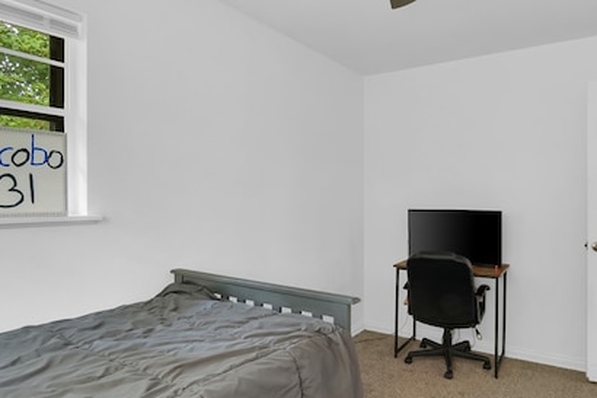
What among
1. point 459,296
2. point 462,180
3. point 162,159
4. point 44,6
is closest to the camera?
point 44,6

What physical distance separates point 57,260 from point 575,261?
333 cm

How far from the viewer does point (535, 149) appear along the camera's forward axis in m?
3.10

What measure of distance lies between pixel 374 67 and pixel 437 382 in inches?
106

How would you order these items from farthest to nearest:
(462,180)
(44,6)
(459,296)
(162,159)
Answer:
(462,180) > (459,296) > (162,159) > (44,6)

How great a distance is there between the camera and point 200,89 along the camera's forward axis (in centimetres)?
252

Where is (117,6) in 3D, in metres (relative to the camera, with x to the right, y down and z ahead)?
(-0.88, -0.95, 2.14)

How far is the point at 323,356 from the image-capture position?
1.55 m

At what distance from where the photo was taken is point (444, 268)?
276cm

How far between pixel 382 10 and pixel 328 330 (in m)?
2.03

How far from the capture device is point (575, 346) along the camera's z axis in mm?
2924

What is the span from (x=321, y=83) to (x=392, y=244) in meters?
1.62

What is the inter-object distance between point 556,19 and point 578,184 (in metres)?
1.22

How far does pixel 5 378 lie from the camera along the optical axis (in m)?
1.33

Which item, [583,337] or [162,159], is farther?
[583,337]

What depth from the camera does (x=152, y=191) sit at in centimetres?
229

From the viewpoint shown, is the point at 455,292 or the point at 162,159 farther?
the point at 455,292

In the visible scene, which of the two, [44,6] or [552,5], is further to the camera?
[552,5]

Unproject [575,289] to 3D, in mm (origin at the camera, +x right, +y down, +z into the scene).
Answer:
(2137, 696, 2930)

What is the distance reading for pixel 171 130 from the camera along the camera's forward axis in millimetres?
2375

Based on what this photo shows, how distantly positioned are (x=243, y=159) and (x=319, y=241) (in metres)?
1.05

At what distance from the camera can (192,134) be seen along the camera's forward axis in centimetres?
249

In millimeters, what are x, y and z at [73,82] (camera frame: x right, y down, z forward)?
(-1044, -550, 2072)
